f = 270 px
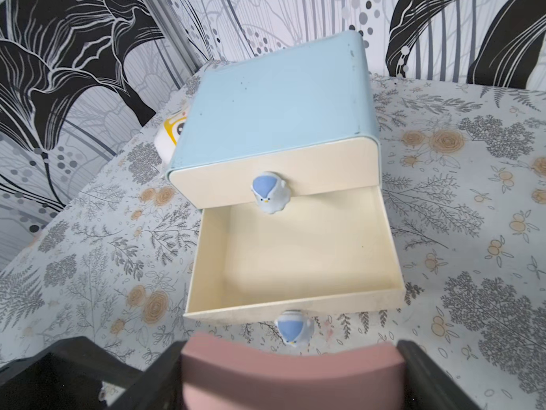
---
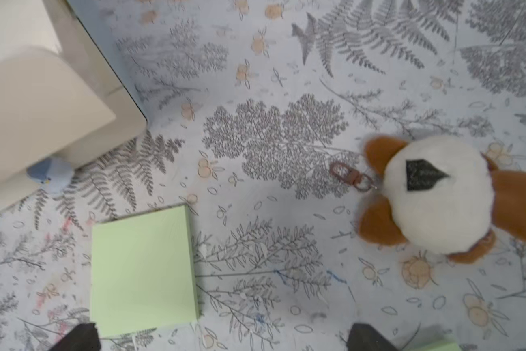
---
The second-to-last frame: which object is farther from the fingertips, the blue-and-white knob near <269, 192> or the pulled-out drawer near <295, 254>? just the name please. the pulled-out drawer
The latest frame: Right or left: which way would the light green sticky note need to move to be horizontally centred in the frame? right
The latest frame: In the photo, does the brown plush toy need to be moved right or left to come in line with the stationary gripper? left
